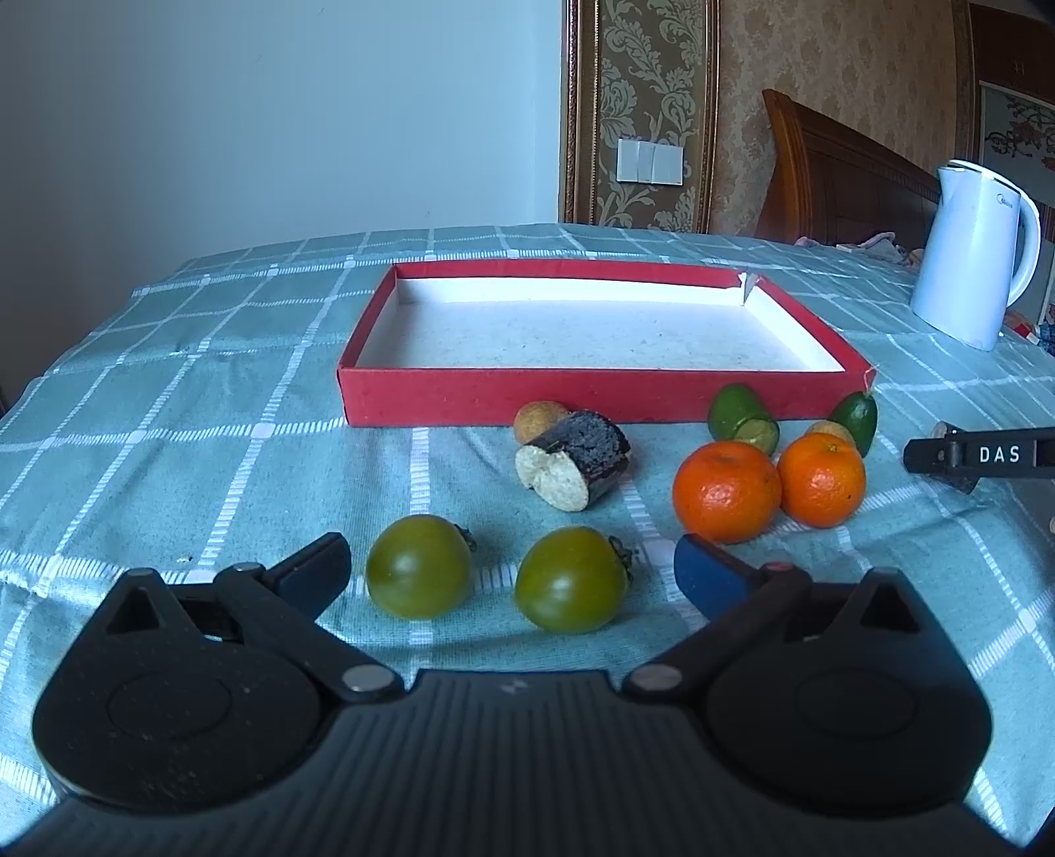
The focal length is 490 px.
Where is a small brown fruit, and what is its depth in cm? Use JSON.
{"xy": [533, 418], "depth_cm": 21.7}
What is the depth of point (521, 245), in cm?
56.9
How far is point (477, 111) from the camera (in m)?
0.777
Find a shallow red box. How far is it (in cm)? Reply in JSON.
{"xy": [452, 343], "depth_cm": 32.0}
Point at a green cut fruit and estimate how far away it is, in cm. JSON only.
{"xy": [858, 412], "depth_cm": 21.4}
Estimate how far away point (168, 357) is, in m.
0.310
